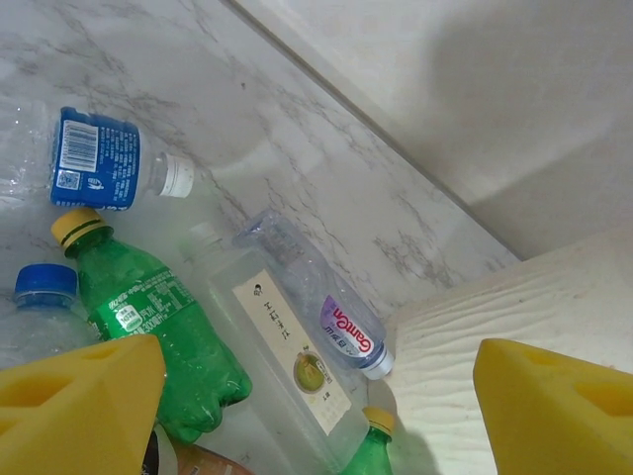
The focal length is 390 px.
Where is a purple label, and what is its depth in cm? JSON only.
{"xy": [352, 341], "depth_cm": 32.9}
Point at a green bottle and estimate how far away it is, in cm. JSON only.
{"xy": [133, 296], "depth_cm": 22.3}
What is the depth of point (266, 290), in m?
0.282
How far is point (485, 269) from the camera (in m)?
0.607
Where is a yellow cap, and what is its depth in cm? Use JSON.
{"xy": [77, 222], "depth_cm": 24.2}
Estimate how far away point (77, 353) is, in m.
0.081
